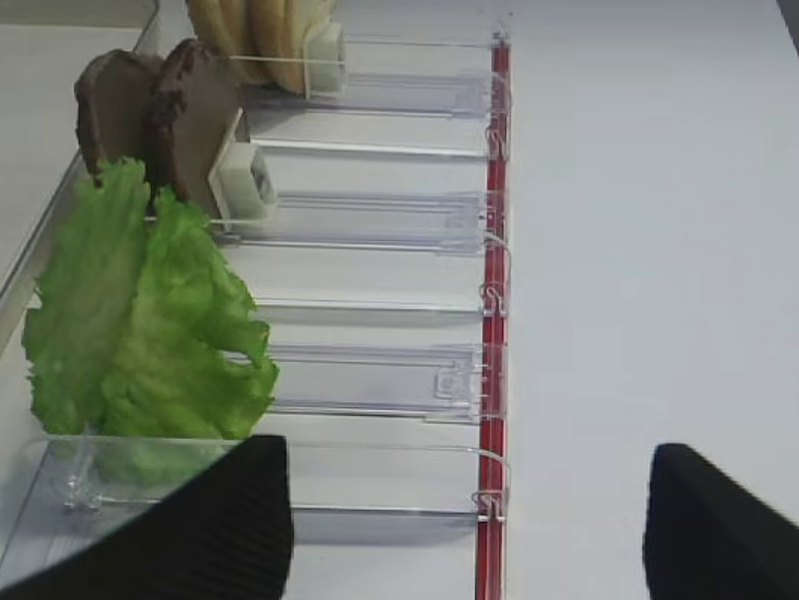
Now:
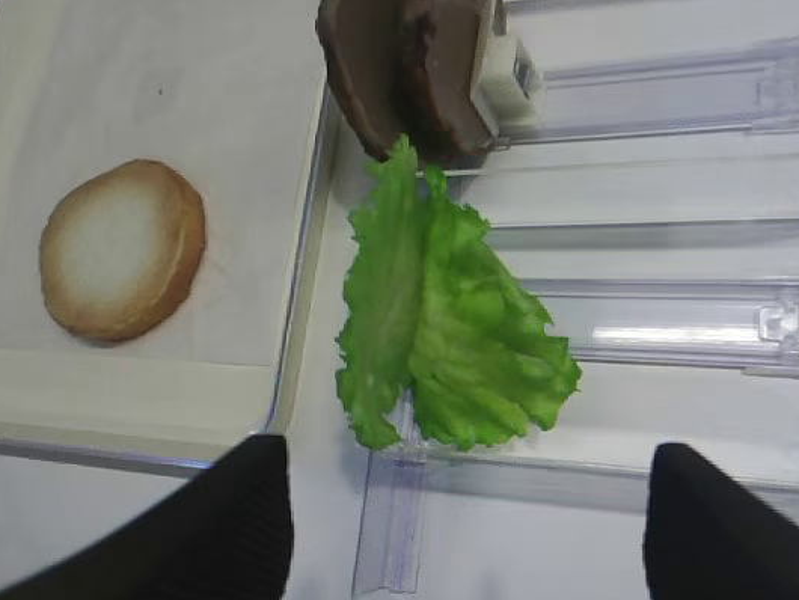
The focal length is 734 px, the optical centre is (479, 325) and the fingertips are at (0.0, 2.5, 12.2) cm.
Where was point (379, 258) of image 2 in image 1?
[89, 258]
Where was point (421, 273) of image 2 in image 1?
[133, 291]
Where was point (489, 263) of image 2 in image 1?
[204, 250]
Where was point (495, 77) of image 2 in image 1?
[233, 169]
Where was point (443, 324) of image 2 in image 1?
[148, 328]
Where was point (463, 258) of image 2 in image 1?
[180, 248]
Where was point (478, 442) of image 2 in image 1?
[162, 481]
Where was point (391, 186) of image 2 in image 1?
[119, 192]
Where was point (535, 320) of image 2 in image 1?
[241, 308]
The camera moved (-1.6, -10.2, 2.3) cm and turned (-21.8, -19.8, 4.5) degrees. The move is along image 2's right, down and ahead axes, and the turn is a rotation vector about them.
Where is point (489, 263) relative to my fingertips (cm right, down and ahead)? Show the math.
In image 1: (204, 250)
Lens distortion: small
Corrected for the turn = (204, 250) rotated by (21.8, 19.8, -4.5) degrees = (441, -31)
Parallax in y = -31 - 263 = -294 px
Pixels from centre = -31 - 325 = -356 px
Depth = (focal length * move down - pixels from centre * move ahead) / parallax = (734 * (-10.2) - (-356) * 2.3) / (-294) = (-7486.8 - (-818.8)) / (-294) = -6668 / (-294) = 22.7 cm
Right of the camera = (x - centre x) * depth / focal length = (489 - 479) * 22.7 / 734 = 0.3 cm
Down from the camera = (y - centre y) * depth / focal length = (263 - 325) * 22.7 / 734 = -1.9 cm
Offset = (right, down, depth) - fingertips = (0.3, -1.9, 22.7) - (0.0, 2.5, 12.2) = (0.3, -4.4, 10.5) cm
Between the fingers? no
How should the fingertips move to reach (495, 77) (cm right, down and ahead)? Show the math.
In image 1: (233, 169)
Lens distortion: small
Corrected for the turn = (233, 169) rotated by (21.8, 19.8, -4.5) degrees = (456, -134)
Parallax in y = -134 - 77 = -211 px
Pixels from centre = -134 - 325 = -459 px
Depth = (focal length * move down - pixels from centre * move ahead) / parallax = (734 * (-10.2) - (-459) * 2.3) / (-211) = (-7486.8 - (-1055.7)) / (-211) = -6431.1 / (-211) = 30.5 cm
Right of the camera = (x - centre x) * depth / focal length = (495 - 479) * 30.5 / 734 = 0.7 cm
Down from the camera = (y - centre y) * depth / focal length = (77 - 325) * 30.5 / 734 = -10.3 cm
Offset = (right, down, depth) - fingertips = (0.7, -10.3, 30.5) - (0.0, 2.5, 12.2) = (0.7, -12.8, 18.3) cm
Between the fingers? no
